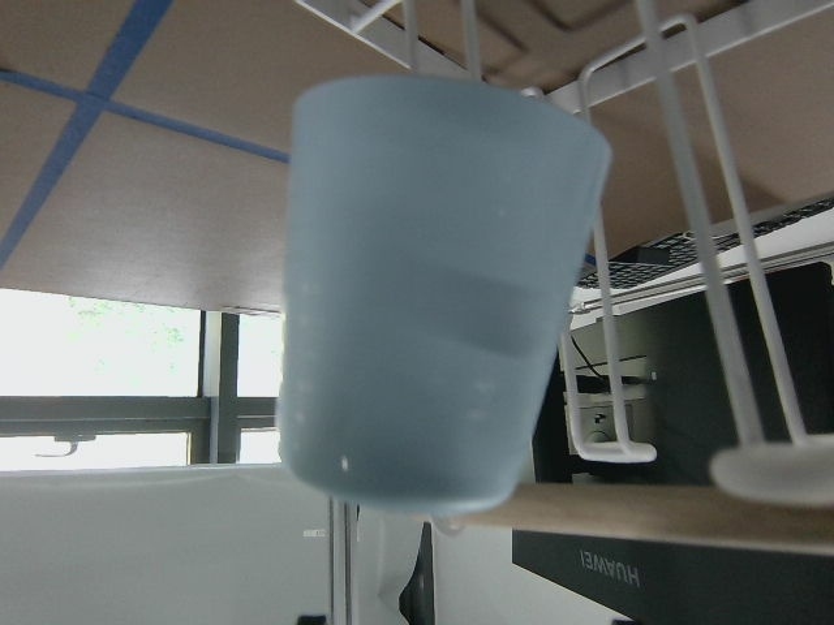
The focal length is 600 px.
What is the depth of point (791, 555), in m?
0.443
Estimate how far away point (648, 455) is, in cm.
20.7
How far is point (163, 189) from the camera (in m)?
0.355
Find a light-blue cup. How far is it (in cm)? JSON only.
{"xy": [445, 195], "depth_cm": 10.8}
